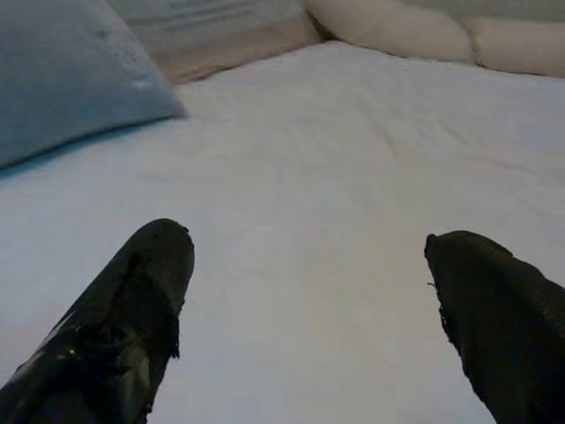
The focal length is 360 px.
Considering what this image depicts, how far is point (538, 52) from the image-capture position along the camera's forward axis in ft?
2.800

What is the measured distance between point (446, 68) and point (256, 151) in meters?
0.623

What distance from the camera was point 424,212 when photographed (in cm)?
40.2

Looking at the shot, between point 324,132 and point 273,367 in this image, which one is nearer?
point 273,367

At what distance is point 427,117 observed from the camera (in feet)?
2.063

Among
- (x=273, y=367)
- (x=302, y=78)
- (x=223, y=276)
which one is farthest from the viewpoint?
(x=302, y=78)

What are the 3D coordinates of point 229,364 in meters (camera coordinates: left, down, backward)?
(0.038, 0.112, -0.259)

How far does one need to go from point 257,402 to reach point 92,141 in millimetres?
476

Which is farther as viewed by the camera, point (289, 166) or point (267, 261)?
point (289, 166)

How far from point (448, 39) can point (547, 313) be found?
3.489 feet

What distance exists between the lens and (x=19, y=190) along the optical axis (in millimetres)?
443

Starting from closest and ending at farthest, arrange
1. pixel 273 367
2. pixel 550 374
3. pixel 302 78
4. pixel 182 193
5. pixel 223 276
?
pixel 550 374
pixel 273 367
pixel 223 276
pixel 182 193
pixel 302 78

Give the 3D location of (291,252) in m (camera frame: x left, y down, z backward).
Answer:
(-0.010, 0.042, -0.352)

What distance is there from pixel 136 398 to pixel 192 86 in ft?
2.725

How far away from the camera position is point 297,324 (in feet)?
0.933

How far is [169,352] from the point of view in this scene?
0.256 ft

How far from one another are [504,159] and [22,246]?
0.602 metres

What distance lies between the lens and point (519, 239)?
0.360 meters

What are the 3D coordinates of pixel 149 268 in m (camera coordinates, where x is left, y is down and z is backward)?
(0.028, 0.012, -0.076)

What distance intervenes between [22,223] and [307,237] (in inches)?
12.33

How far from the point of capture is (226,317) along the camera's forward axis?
291 millimetres

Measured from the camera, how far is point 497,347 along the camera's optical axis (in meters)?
0.073

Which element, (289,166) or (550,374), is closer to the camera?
(550,374)
